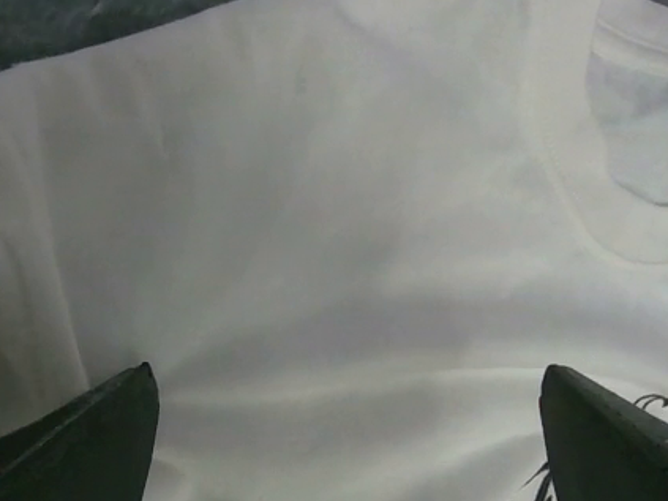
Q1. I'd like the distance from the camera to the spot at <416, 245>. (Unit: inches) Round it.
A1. ~7 inches.

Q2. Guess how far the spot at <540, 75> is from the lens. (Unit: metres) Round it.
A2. ~0.20 metres.

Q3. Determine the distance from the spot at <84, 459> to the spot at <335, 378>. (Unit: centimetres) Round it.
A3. ~8 centimetres.

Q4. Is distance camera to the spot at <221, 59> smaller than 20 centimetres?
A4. Yes.

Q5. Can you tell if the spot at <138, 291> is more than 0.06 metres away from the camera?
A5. Yes.

